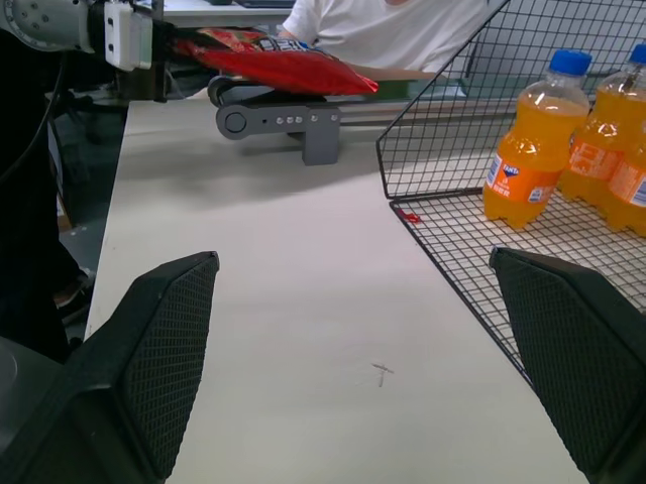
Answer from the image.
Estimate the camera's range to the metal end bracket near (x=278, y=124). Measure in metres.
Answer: approx. 0.440 m
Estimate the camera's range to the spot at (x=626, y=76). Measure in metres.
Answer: approx. 0.387 m
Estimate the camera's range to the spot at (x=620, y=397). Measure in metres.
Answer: approx. 0.062 m
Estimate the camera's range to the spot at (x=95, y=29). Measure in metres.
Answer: approx. 0.345 m
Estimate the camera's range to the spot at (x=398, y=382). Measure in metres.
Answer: approx. 0.251 m
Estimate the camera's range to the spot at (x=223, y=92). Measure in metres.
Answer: approx. 0.474 m
